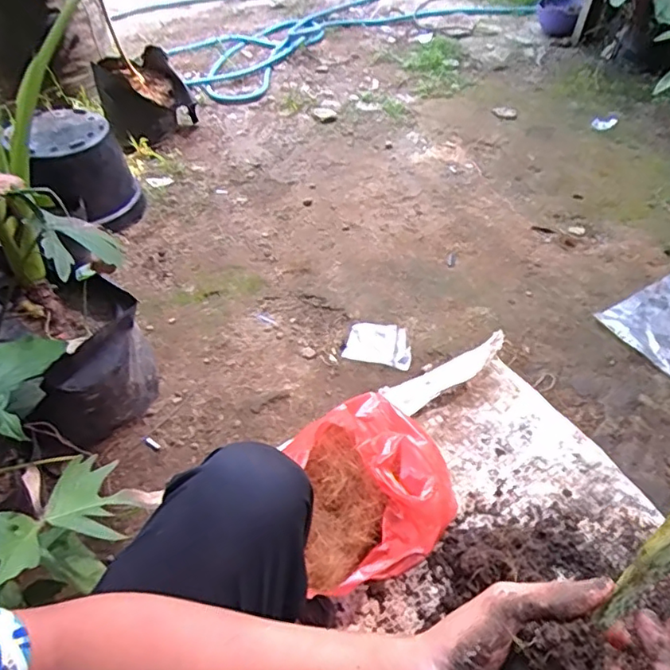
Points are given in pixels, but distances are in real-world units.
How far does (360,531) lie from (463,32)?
2.066m

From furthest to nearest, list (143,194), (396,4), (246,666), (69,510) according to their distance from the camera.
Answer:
1. (396,4)
2. (143,194)
3. (69,510)
4. (246,666)

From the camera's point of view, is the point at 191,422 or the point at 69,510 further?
the point at 191,422

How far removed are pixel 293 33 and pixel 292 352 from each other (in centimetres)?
151.8

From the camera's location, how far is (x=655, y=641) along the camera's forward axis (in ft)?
0.909

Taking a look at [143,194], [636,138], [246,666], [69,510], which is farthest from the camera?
[636,138]

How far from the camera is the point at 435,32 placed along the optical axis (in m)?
2.208

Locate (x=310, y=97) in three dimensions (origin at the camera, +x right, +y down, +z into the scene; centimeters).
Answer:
(-8.2, -80.4, 188.1)

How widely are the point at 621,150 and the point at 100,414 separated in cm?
162.0

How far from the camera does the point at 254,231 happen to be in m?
1.451

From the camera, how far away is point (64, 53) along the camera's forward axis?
1622mm

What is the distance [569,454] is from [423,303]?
44.4 centimetres

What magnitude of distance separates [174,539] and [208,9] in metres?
2.497

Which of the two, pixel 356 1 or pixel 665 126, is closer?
pixel 665 126

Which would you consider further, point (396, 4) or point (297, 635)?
point (396, 4)

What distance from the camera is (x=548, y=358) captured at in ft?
3.765

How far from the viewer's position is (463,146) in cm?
172.0

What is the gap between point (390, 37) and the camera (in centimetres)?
219.8

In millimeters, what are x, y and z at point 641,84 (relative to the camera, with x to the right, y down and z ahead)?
(1071, -874, 1940)

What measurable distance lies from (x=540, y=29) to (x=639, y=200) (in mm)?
1116

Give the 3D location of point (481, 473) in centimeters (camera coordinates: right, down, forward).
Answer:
(26.2, 24.8, 99.2)

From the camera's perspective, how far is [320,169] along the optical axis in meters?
1.644

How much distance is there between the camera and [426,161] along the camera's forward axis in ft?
5.486
